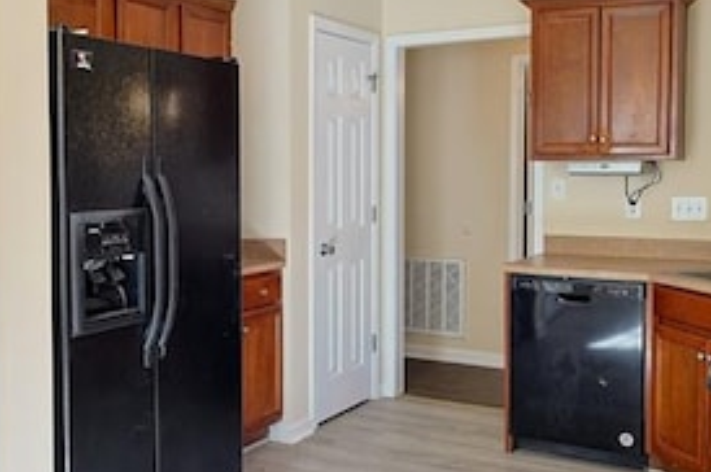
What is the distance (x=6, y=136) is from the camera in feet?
7.39

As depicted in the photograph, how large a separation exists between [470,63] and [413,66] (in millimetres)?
406

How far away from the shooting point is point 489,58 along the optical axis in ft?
18.8

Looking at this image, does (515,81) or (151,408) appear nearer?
(151,408)

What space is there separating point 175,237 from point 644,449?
2288 mm

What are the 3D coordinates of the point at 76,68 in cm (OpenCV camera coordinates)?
(-82, -49, 249)

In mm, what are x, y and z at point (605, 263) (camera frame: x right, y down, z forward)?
(1207, 128, 4202)

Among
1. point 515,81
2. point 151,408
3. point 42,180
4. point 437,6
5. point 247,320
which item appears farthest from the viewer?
point 515,81

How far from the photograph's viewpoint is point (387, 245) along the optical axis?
501cm

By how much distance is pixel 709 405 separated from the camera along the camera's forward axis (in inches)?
137

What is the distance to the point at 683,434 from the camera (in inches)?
143

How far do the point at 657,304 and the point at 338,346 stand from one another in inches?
65.9

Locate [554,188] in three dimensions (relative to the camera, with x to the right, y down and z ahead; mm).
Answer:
(1063, -262, 4650)

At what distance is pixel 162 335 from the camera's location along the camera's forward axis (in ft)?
9.44

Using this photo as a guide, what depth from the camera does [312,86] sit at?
429 cm

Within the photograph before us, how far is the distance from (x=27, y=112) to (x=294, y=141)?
76.8 inches

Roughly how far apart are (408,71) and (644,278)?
8.89 feet

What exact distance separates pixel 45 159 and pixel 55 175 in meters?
0.11

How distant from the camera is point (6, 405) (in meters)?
2.32

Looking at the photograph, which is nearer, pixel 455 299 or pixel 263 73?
pixel 263 73

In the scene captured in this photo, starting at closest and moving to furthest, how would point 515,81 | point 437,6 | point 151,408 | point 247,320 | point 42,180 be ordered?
point 42,180
point 151,408
point 247,320
point 437,6
point 515,81

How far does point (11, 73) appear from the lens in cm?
226

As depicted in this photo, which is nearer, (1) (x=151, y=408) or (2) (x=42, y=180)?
(2) (x=42, y=180)
